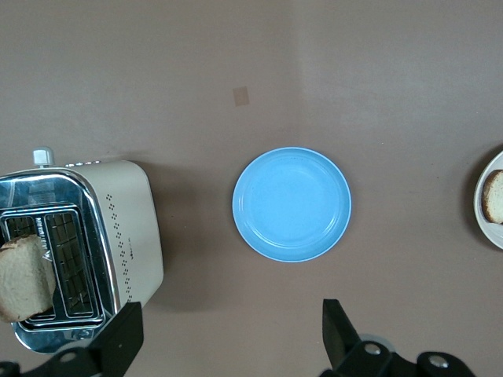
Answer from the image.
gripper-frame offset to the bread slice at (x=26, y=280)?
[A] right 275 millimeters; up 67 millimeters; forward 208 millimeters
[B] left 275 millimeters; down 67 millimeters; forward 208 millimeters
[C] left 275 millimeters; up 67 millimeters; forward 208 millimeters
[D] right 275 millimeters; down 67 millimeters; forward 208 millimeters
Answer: [B]
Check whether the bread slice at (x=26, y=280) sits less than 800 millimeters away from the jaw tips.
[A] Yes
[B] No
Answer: [A]
